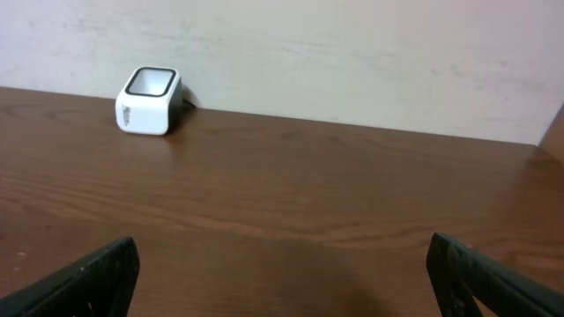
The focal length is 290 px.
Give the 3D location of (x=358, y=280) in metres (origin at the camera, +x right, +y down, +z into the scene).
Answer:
(0.076, 0.119, 0.275)

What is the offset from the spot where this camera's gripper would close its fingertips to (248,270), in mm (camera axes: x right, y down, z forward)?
(-30, 74, 179)

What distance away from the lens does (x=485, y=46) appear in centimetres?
51.0

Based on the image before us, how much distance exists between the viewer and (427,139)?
0.562 metres

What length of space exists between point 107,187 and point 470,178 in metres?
0.529

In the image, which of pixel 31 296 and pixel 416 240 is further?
pixel 416 240

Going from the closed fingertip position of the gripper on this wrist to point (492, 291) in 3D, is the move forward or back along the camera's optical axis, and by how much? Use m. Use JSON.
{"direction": "back", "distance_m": 0.028}

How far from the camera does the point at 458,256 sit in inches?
3.12

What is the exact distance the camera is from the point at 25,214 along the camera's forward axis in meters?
0.311

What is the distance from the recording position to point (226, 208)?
0.347 meters

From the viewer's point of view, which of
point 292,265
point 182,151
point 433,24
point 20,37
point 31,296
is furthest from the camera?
point 20,37

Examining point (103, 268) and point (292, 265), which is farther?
point (292, 265)

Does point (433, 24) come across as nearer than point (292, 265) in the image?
No

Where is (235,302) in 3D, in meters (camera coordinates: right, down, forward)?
(-0.038, 0.126, 0.246)

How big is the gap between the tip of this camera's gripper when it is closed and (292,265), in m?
0.203

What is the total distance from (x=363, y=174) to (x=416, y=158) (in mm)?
125

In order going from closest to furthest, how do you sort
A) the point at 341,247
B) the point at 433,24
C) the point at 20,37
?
the point at 341,247 < the point at 433,24 < the point at 20,37

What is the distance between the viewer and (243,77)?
0.566 m

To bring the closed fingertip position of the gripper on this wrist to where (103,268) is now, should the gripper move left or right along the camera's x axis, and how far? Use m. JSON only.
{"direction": "left", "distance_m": 0.047}

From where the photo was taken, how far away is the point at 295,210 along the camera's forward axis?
353 millimetres

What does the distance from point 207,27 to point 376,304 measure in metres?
0.509

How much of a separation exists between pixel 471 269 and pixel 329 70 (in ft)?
1.690

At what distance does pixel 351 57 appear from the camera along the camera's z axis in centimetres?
53.4

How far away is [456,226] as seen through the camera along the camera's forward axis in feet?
1.150

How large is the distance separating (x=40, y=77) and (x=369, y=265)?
73.0cm

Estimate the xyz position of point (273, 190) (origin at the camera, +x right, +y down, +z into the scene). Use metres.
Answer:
(-0.008, 0.045, 0.384)

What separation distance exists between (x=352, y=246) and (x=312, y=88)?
0.348 metres
